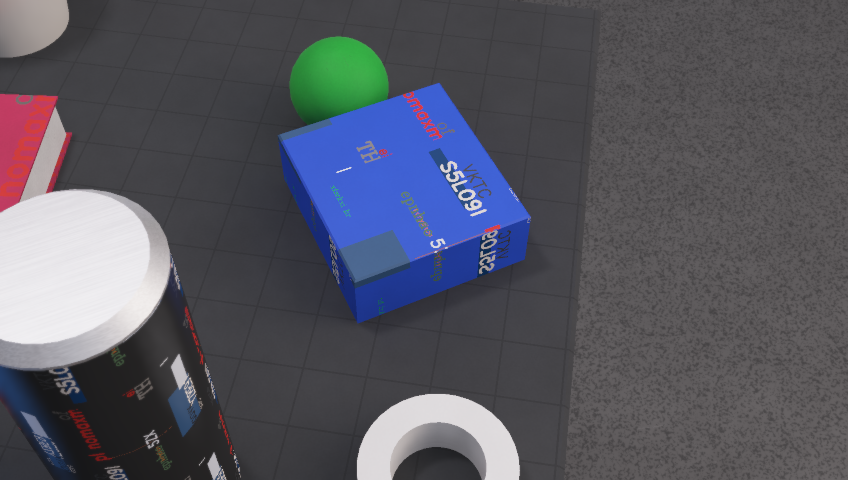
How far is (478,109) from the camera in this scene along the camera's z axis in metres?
0.460

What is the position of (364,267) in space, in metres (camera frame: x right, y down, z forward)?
(-0.022, 0.010, 0.370)

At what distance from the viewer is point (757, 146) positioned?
1.360m

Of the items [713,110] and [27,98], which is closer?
[27,98]

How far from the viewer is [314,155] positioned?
1.323ft

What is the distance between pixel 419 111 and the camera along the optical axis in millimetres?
419

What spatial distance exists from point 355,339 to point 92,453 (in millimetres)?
138

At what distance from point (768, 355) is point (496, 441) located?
35.65 inches

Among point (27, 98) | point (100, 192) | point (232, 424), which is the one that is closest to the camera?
point (100, 192)

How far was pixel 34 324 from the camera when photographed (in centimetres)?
23.0

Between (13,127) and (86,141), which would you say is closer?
(13,127)

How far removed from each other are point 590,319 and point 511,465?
2.863 ft

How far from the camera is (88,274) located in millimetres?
238

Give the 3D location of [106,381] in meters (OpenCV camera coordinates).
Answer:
(-0.075, 0.033, 0.239)

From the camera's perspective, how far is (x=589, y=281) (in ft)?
4.012

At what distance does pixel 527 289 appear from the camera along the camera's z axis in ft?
1.311

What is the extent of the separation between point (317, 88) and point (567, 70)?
0.418ft
